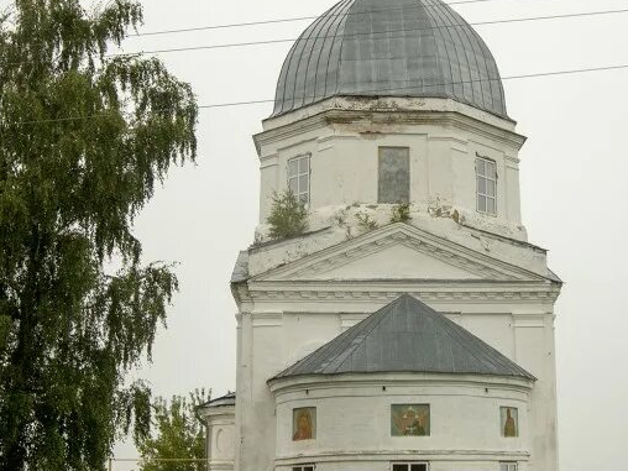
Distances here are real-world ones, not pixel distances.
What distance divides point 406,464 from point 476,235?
19.0ft

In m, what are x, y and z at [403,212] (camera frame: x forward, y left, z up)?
(25.73, -1.98, 0.52)

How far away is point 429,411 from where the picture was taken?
2165 centimetres

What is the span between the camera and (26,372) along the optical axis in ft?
67.3

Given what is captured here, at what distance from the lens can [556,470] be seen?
24.0 m

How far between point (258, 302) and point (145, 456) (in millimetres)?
16392

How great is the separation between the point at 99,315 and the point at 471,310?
8020 millimetres

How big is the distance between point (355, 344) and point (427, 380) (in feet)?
5.92

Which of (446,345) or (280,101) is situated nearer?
(446,345)

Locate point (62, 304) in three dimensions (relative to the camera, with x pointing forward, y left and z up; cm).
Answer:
(2043, 429, -118)

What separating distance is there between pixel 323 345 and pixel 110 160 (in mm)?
6310

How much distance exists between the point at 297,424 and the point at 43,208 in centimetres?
648

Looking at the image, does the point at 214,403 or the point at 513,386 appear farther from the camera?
the point at 214,403

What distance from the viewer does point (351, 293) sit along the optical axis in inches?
972

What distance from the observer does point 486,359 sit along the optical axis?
22.6 m

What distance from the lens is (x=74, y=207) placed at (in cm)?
2106

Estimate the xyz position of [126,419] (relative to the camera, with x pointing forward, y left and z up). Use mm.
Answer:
(21433, 3354, -3312)

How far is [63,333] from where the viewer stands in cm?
2057

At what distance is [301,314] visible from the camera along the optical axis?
24.8m

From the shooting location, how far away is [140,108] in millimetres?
22330

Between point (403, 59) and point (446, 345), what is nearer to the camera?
point (446, 345)
